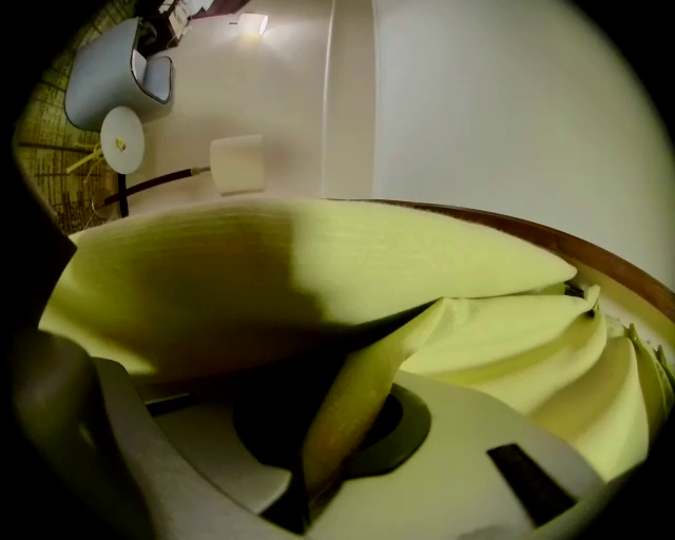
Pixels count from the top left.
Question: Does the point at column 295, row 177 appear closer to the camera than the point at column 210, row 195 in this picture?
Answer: nope

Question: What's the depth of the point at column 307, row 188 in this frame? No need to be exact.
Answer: It's 159 centimetres away.

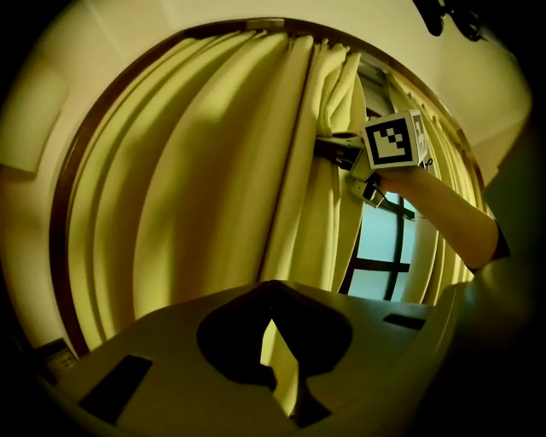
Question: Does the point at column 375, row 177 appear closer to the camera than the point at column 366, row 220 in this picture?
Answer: yep

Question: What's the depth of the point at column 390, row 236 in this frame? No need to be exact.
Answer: It's 45 centimetres away.

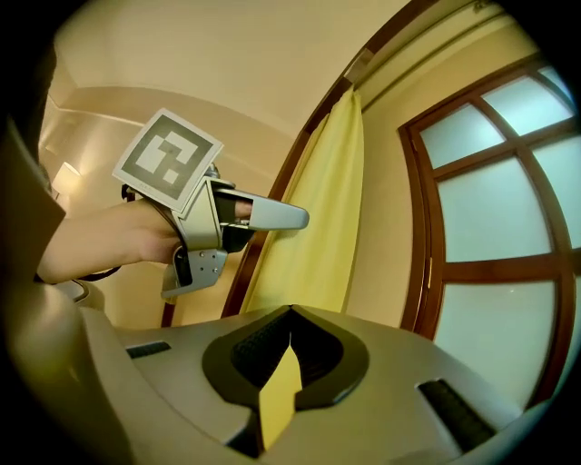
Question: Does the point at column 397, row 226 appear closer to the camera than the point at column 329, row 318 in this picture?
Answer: nope

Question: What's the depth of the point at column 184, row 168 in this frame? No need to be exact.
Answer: It's 7 centimetres away.

